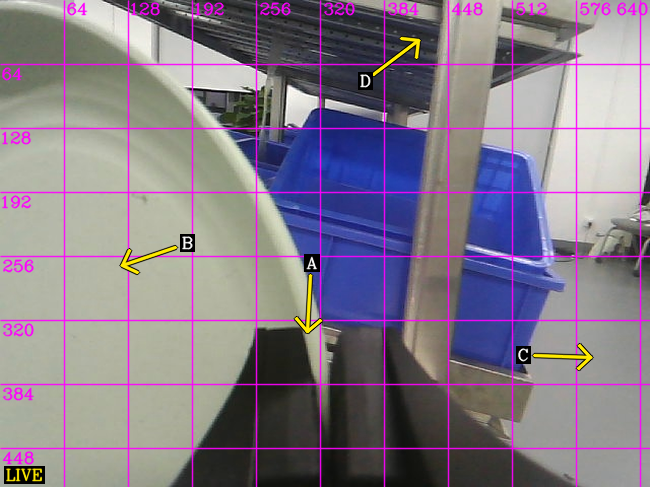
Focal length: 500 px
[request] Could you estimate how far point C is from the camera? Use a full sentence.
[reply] The distance between the camera and point C comes out to 251.4 centimeters.
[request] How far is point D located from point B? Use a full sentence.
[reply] Between point D and point B, the distance is 64.5 centimeters.
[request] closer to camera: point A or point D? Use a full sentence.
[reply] From the camera's viewpoint, the closer of point A and point D is point A.
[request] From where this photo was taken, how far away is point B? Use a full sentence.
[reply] From the lens, point B is about 15.0 centimeters away.
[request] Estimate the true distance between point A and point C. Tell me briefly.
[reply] Straight-line distance, point A to point C: 281.8 centimeters.
